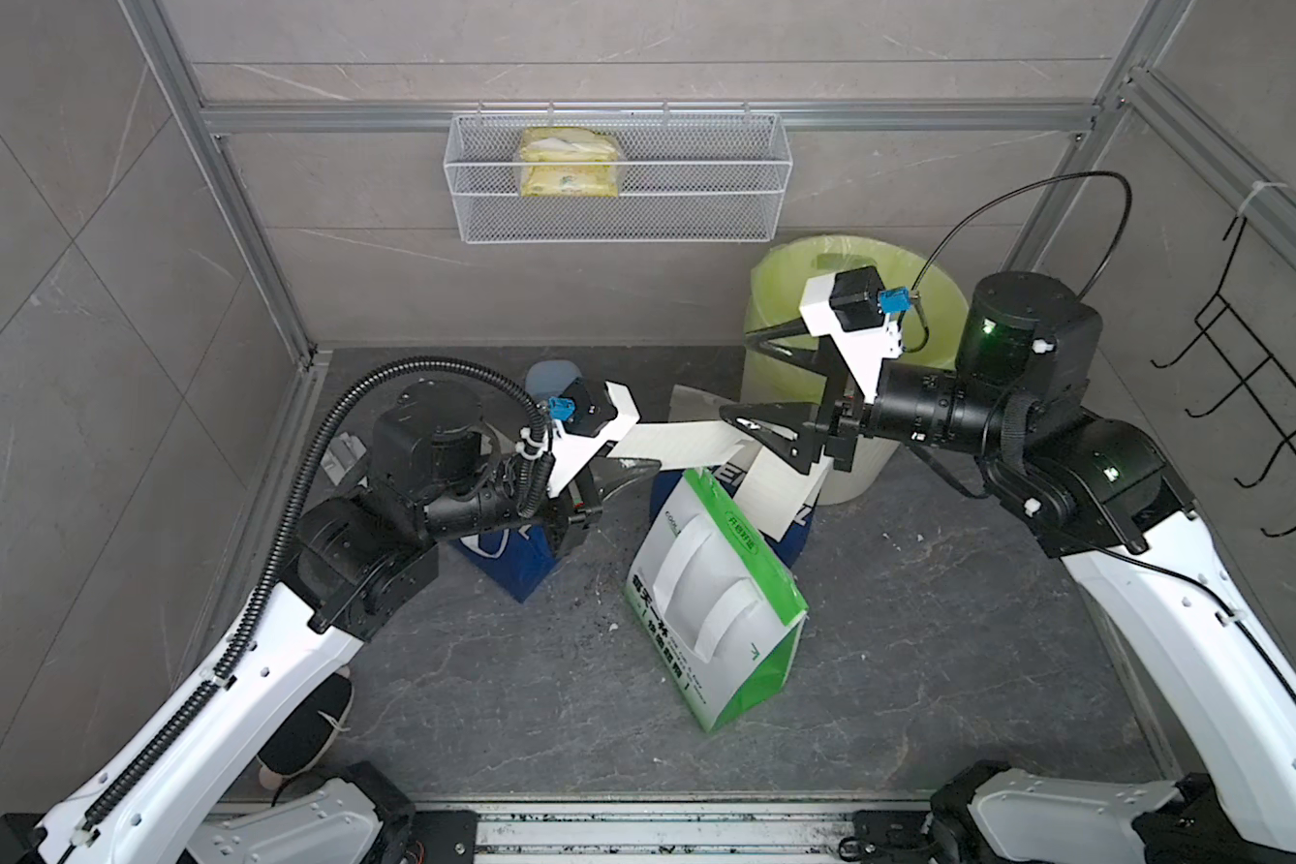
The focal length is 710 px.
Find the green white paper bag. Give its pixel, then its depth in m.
(724, 614), 0.685 m
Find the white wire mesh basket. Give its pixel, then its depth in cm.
(668, 185), 90.2 cm
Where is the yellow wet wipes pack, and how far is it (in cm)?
(555, 162), 88.7 cm
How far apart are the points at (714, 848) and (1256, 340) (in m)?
0.782
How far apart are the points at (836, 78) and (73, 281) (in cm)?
92.5
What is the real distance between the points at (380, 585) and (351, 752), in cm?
50.1
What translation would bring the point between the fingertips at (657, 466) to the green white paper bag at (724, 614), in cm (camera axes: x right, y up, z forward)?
7.2, -15.2, 10.0
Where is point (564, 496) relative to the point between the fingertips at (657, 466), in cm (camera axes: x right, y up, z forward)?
-7.3, -1.5, -7.6
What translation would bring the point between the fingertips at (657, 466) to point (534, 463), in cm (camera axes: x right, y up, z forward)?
-9.6, 0.7, -6.0
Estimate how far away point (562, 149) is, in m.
0.886
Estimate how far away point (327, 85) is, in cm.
91.6
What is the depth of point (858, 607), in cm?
93.2
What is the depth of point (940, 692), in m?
0.860
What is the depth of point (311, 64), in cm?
90.2
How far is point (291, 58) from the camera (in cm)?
89.7
